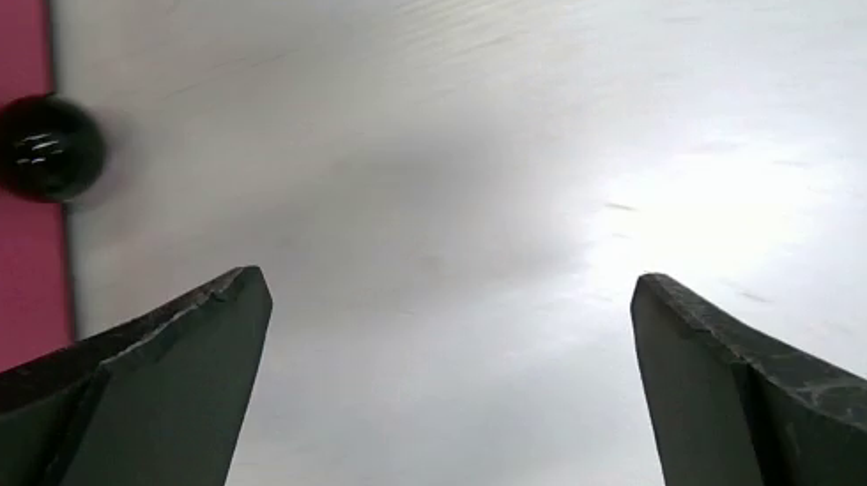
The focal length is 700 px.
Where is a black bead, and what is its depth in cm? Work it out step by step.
Position in the image: (43, 149)
Edge pixels: (45, 96), (45, 202)
Apparent span = 202 - 96 = 106 px
True span: about 2.9 cm
Depth = focal length * true span / apparent span = 700 * 2.9 / 106 = 19.2 cm
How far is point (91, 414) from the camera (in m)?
0.084
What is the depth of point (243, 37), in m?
0.224
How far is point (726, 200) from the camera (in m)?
0.236
